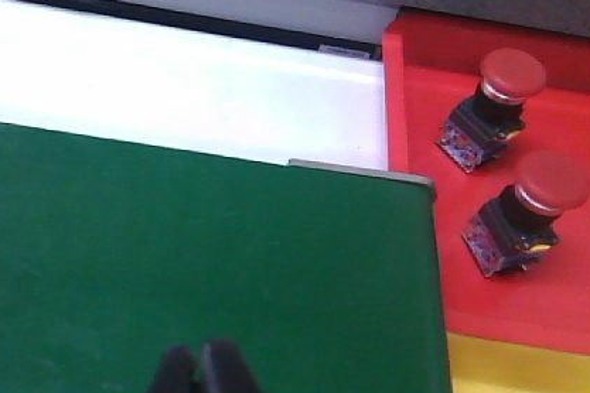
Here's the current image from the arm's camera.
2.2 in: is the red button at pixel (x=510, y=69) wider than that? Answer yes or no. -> no
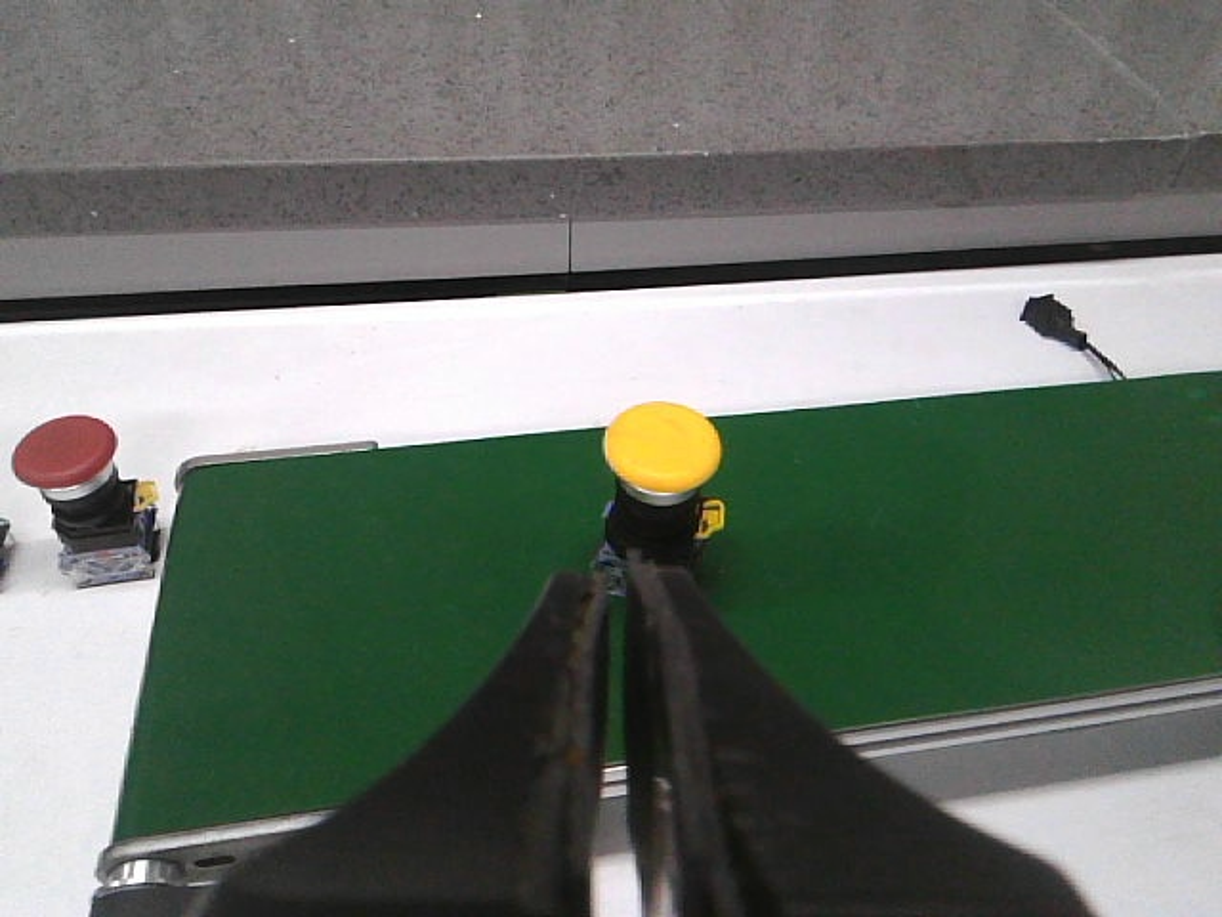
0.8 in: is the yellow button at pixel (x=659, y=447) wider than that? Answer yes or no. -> yes
